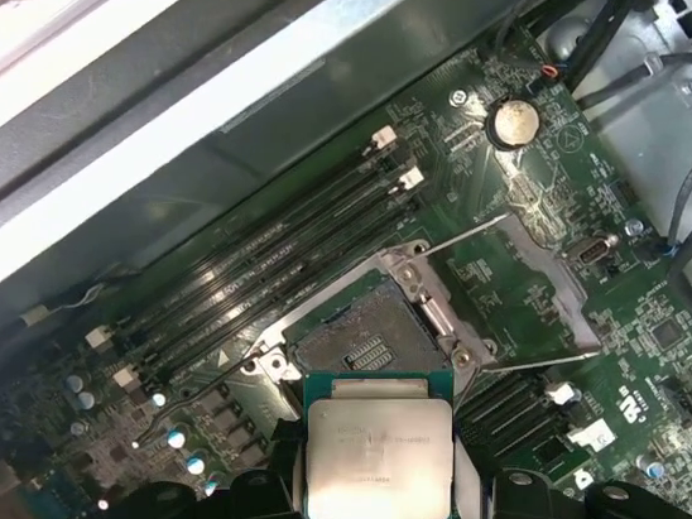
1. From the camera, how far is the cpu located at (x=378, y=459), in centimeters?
14.2 cm
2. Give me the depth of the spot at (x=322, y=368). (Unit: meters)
0.228 m
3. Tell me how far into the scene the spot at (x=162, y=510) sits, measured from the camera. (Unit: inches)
3.9 in
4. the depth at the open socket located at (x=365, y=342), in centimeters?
23.1 cm
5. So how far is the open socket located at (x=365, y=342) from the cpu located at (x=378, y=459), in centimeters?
9.1 cm
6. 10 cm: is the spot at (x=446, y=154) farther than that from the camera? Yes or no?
Yes
